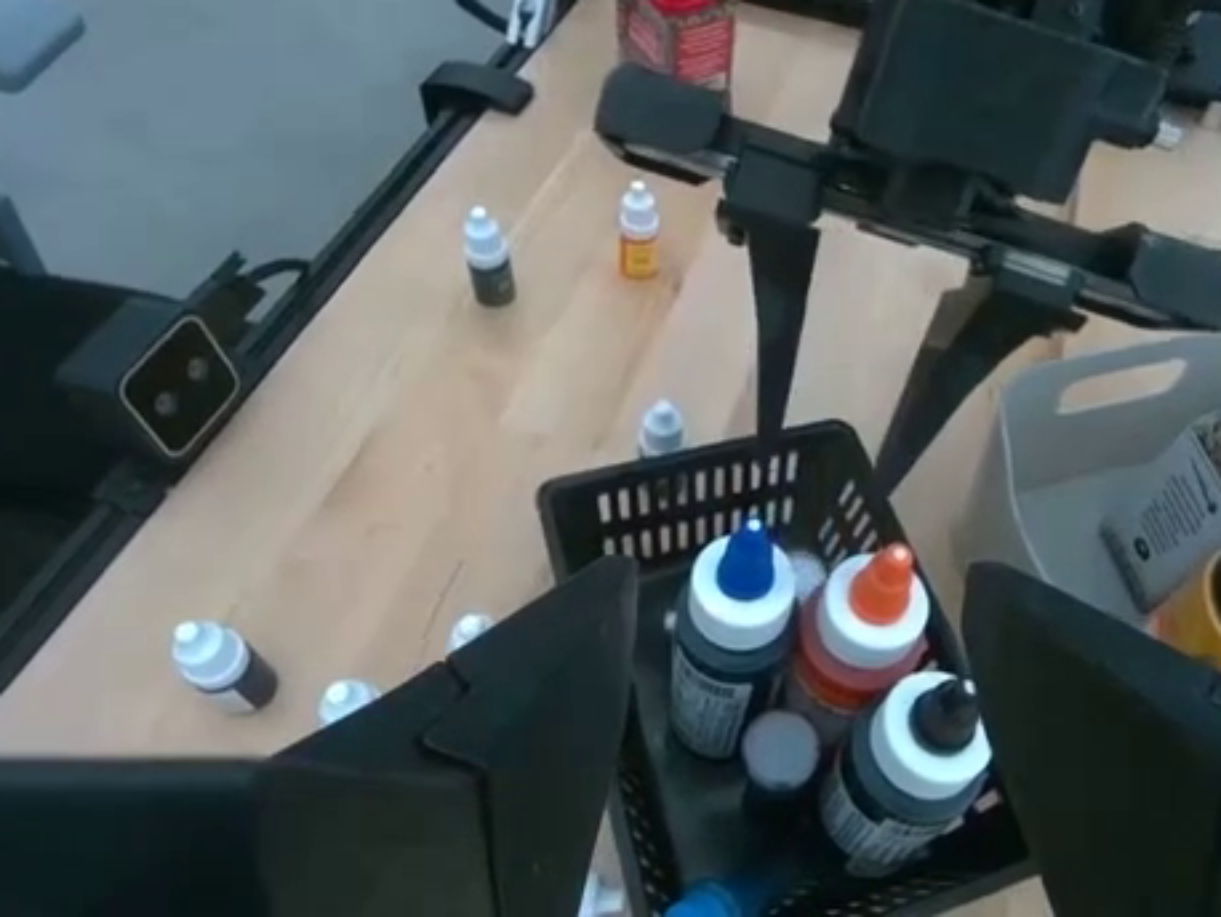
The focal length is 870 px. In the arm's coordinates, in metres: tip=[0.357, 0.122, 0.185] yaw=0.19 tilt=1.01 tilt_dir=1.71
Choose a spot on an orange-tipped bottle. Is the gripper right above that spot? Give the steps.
Orange-tipped bottle: at (865, 614)
Spot straight below the gripper: (725, 887)
Error right in the picture ≈ 0.029 m
Error up in the picture ≈ 0.046 m
Picture right, in the arm's axes = (cos(yaw), sin(yaw)) = (cos(0.19), sin(0.19)) = (0.982, 0.189)
Picture up, in the arm's axes = (-sin(yaw), cos(yaw)) = (-0.189, 0.982)
Move = error right × picture right + error up × picture up = 0.029 × (0.982, 0.189) + 0.046 × (-0.189, 0.982) = (0.020, 0.051) m
Goal = tip + move = (0.357, 0.122) + (0.020, 0.051) = (0.377, 0.173) m
Distance to move = √(0.020² + 0.051²) = 0.055 m
Lined up (within 0.02 m)? 0.055 ≥ 0.02, so no
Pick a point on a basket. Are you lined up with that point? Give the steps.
Basket: at (646, 507)
Spot straight below the gripper: (725, 887)
Error right in the picture ≈ -0.031 m
Error up in the picture ≈ 0.119 m
Picture right, in the arm's axes = (cos(yaw), sin(yaw)) = (cos(0.19), sin(0.19)) = (0.982, 0.189)
Picture up, in the arm's axes = (-sin(yaw), cos(yaw)) = (-0.189, 0.982)
Move = error right × picture right + error up × picture up = -0.031 × (0.982, 0.189) + 0.119 × (-0.189, 0.982) = (-0.053, 0.111) m
Goal = tip + move = (0.357, 0.122) + (-0.053, 0.111) = (0.304, 0.233) m
Distance to move = √((-0.053)² + 0.111²) = 0.123 m
Lined up (within 0.02 m)? 0.123 ≥ 0.02, so no
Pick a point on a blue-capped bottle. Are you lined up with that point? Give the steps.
Blue-capped bottle: at (739, 595)
Spot straight below the gripper: (725, 887)
Error right in the picture ≈ -0.002 m
Error up in the picture ≈ 0.051 m
Picture right, in the arm's axes = (cos(yaw), sin(yaw)) = (cos(0.19), sin(0.19)) = (0.982, 0.189)
Picture up, in the arm's axes = (-sin(yaw), cos(yaw)) = (-0.189, 0.982)
Move = error right × picture right + error up × picture up = -0.002 × (0.982, 0.189) + 0.051 × (-0.189, 0.982) = (-0.012, 0.050) m
Goal = tip + move = (0.357, 0.122) + (-0.012, 0.050) = (0.345, 0.172) m
Distance to move = √((-0.012)² + 0.050²) = 0.051 m
Lined up (within 0.02 m)? 0.051 ≥ 0.02, so no
